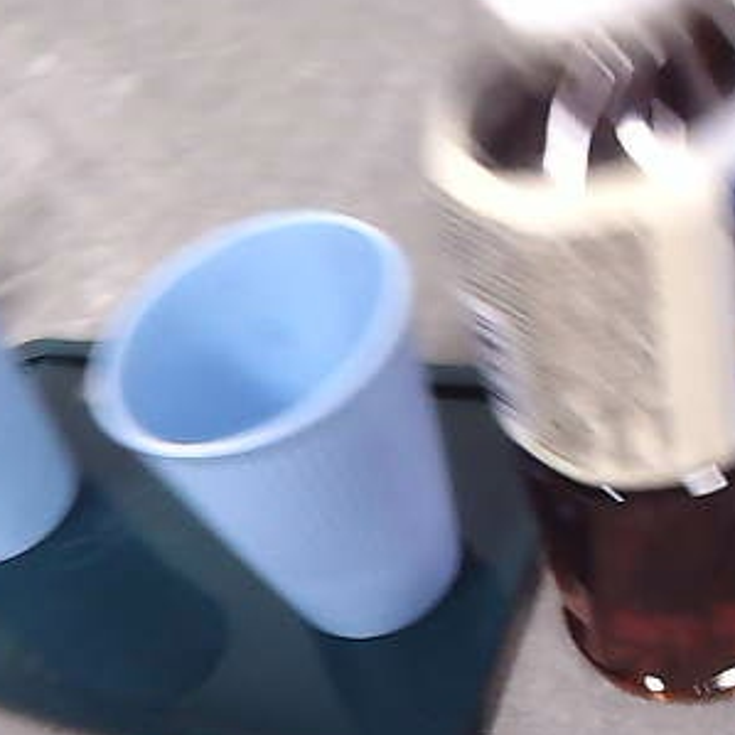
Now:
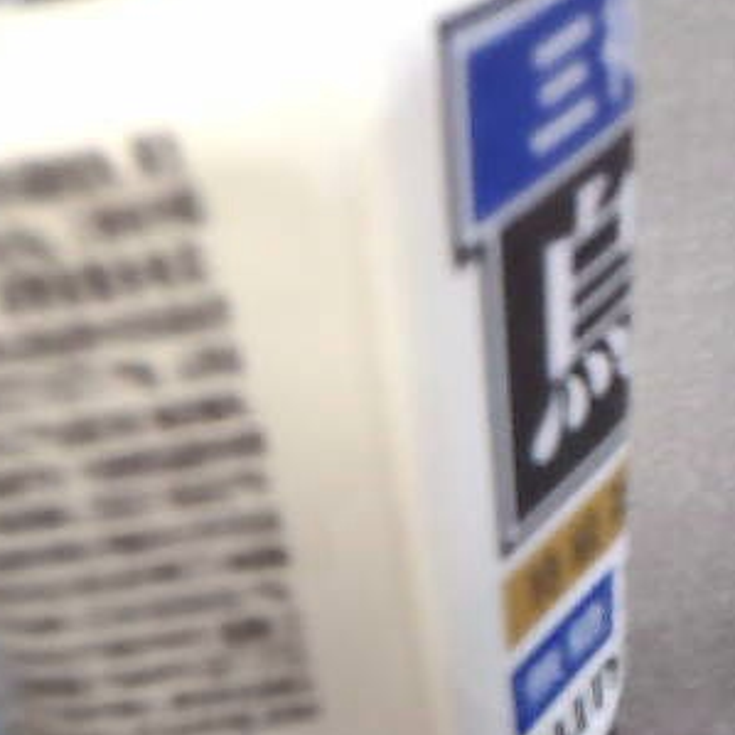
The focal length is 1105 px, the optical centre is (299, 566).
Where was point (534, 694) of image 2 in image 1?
out of view
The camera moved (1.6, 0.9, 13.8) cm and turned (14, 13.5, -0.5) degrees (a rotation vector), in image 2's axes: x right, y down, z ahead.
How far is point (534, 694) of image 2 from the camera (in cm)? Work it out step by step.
Same point in image 1: out of view, so can't triangulate
Estimated depth ~ 8.6 cm
